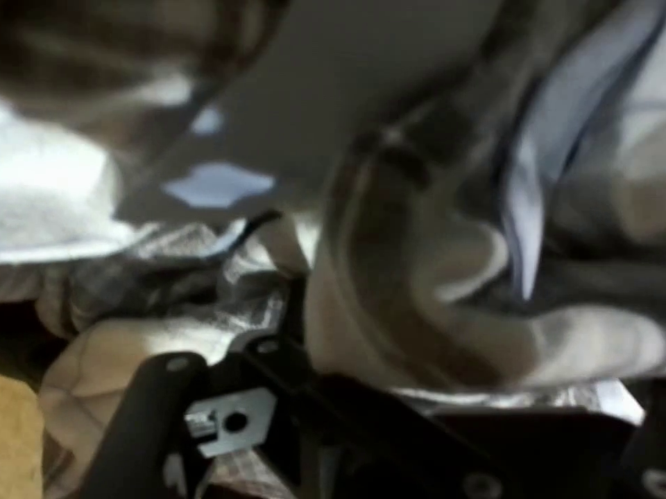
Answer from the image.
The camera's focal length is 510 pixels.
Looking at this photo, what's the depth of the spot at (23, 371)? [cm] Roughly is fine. 21
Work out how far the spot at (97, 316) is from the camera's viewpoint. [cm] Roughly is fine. 20
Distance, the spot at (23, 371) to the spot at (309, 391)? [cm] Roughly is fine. 16
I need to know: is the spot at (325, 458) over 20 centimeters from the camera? no
